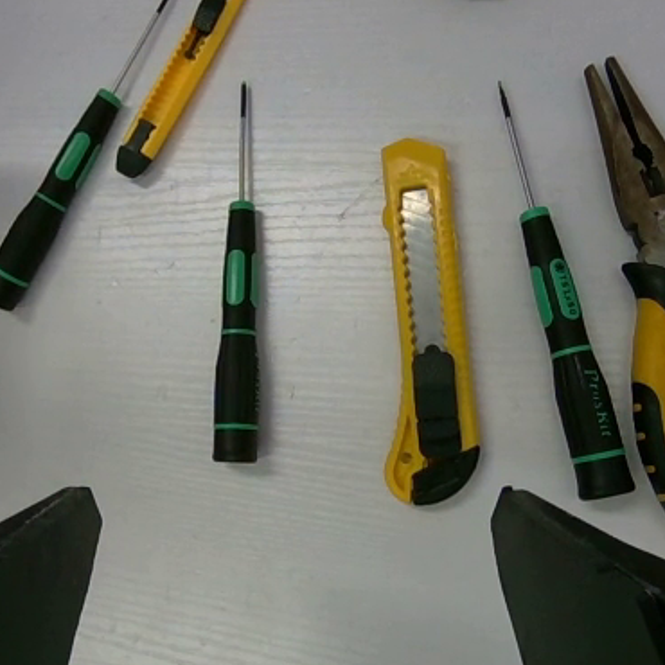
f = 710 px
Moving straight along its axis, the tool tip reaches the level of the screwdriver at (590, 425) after 0.058 m.
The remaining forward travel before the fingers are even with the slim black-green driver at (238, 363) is 0.096 m.
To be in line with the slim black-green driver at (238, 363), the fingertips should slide 0.020 m to the left.
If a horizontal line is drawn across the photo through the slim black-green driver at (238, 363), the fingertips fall below it.
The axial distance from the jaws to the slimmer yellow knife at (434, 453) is 0.062 m.
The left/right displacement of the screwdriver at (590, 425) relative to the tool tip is 0.093 m to the right.
